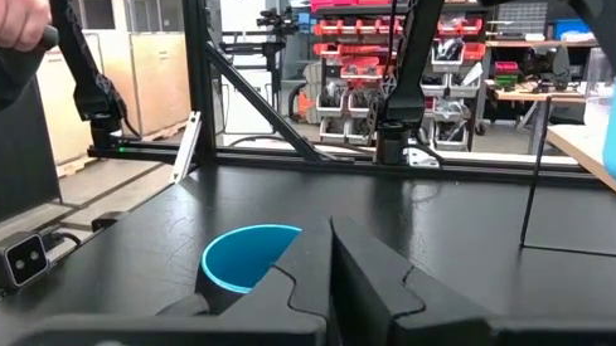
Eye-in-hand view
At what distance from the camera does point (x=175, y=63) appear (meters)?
It's 3.503 m away.

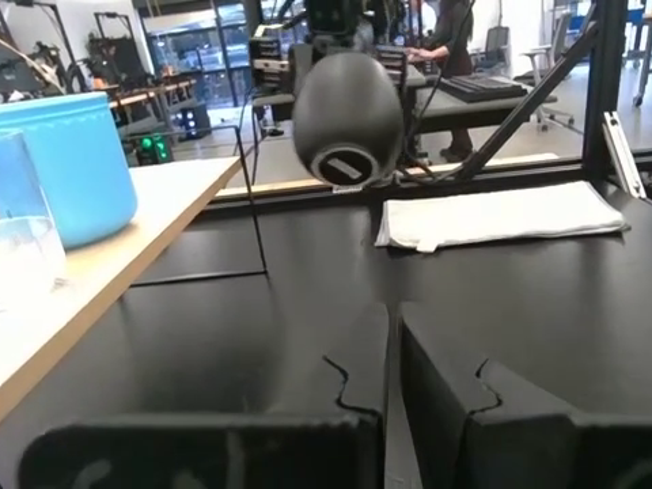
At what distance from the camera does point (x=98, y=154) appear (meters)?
It's 0.298 m away.

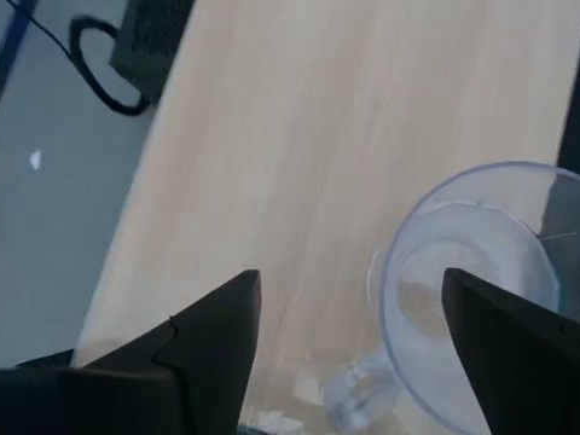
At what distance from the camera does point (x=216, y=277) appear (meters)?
It's 0.187 m away.

